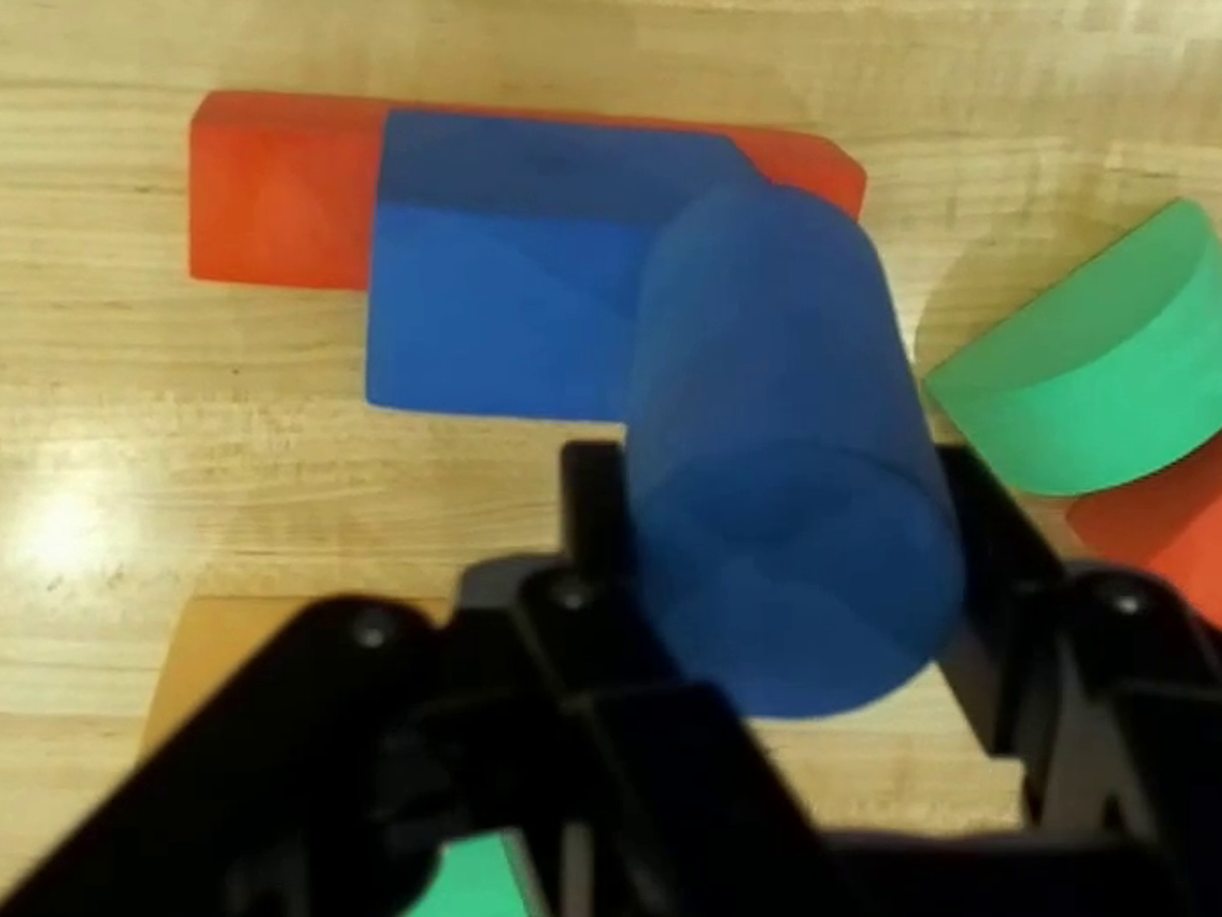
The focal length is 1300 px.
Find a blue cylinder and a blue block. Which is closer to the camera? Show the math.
Blue cylinder: at (793, 518), depth ≈ 14.2 cm
Blue block: at (525, 213), depth ≈ 21.5 cm
Depths: 14.2 < 21.5
Answer: blue cylinder
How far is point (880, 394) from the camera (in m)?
0.153
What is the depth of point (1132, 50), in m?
0.318
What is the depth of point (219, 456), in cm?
34.8
